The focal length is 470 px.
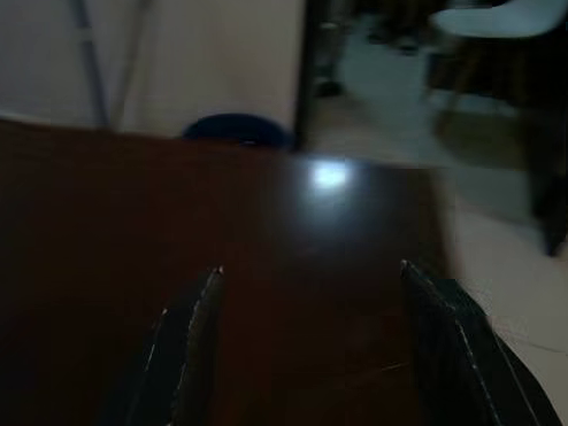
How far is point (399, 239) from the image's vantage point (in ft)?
0.840

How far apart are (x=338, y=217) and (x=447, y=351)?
190 mm

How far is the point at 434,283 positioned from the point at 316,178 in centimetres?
20.6

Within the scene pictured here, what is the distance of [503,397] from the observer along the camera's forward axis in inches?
2.73

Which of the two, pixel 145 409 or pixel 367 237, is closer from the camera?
pixel 145 409

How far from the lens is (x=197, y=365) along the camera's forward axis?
0.079 metres

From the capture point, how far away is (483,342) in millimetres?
78

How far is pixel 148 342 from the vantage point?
8.0cm

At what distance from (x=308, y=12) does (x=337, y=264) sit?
0.928m

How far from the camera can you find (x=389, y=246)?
0.252 m

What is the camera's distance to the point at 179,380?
7.1cm

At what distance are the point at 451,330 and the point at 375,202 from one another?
202 mm

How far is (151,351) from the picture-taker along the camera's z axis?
0.254ft

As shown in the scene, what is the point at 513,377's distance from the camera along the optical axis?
0.073 metres

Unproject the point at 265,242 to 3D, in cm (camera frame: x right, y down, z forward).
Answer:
(-1.0, 1.6, 25.2)

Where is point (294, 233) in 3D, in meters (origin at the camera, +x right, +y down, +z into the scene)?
(0.006, 0.011, 0.258)

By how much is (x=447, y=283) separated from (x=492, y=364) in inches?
0.93

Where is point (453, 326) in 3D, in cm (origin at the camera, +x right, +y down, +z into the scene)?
(2.9, 2.0, 8.1)
